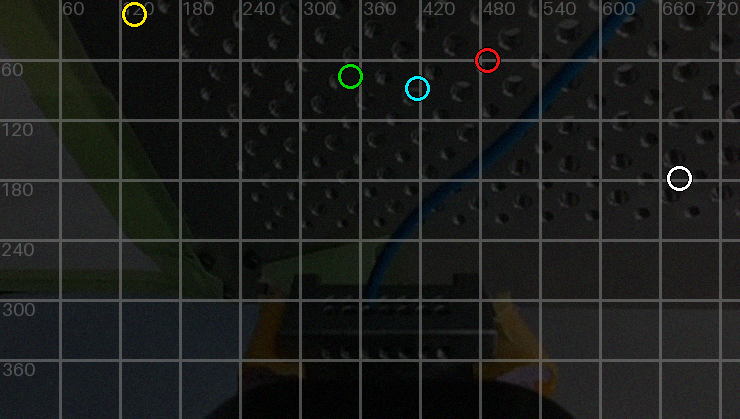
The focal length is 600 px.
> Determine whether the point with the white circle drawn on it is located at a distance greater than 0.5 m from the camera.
no
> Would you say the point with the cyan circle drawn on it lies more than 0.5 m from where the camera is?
no
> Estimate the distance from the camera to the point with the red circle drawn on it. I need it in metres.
I'd estimate 0.235 m.
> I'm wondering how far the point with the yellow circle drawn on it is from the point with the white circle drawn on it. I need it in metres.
I get 0.235 m.
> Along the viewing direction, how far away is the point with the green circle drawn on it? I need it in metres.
Estimated at 0.250 m.
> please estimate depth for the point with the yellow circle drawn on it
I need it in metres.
0.250 m or so.
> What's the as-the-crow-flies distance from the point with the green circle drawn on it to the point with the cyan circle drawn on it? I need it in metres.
It's about 0.028 m.
